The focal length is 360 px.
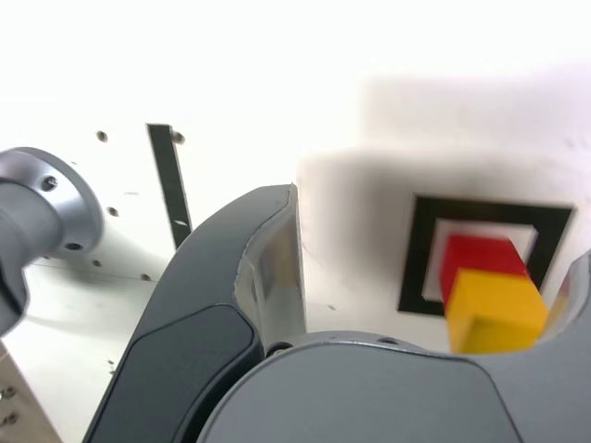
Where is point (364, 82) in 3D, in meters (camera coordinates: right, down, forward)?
(0.041, -0.082, 0.215)

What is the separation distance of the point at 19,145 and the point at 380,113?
0.942 feet

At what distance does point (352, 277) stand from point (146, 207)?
177mm

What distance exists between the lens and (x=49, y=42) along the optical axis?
244mm

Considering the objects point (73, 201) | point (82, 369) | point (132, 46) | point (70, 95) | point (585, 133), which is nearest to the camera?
point (585, 133)

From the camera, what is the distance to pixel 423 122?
0.219m

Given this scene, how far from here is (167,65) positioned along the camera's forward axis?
0.770 feet

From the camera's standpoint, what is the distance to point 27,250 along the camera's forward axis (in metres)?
0.270

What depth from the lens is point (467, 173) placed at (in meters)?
0.229

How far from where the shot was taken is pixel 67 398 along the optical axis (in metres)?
0.496

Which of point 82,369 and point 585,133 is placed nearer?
point 585,133

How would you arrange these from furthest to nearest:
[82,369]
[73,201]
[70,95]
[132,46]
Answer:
[82,369]
[73,201]
[70,95]
[132,46]

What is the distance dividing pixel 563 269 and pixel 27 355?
0.587 meters

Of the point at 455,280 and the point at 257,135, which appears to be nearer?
the point at 455,280

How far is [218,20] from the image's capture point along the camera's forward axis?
0.704 ft

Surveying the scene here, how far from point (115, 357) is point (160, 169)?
10.50 inches

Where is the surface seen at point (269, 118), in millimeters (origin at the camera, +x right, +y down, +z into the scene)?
(-17, -67, 238)

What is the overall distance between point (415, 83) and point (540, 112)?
0.071 meters

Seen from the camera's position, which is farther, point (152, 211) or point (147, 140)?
point (152, 211)

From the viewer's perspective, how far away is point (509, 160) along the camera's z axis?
219mm

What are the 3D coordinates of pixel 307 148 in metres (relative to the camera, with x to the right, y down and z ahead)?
(0.008, -0.049, 0.243)

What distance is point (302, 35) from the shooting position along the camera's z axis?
20.9 cm
